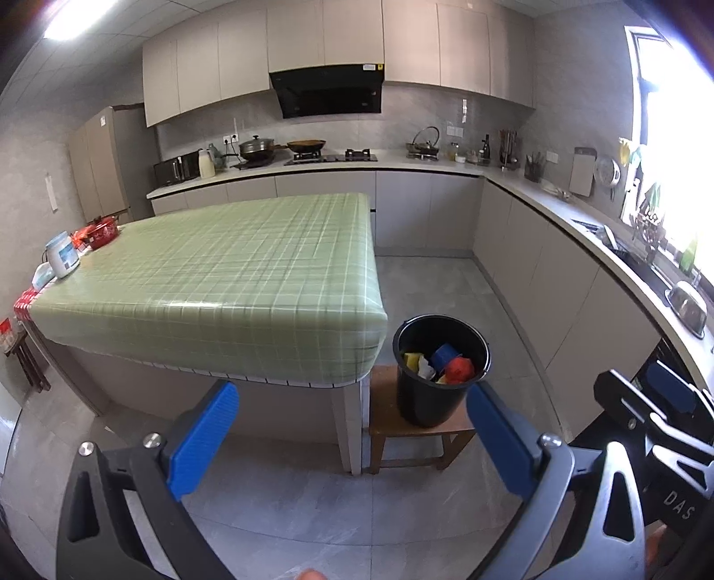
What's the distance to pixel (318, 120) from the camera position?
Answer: 2.01 metres
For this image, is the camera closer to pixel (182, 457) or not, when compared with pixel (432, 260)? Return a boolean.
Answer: true
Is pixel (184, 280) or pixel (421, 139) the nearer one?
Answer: pixel (184, 280)
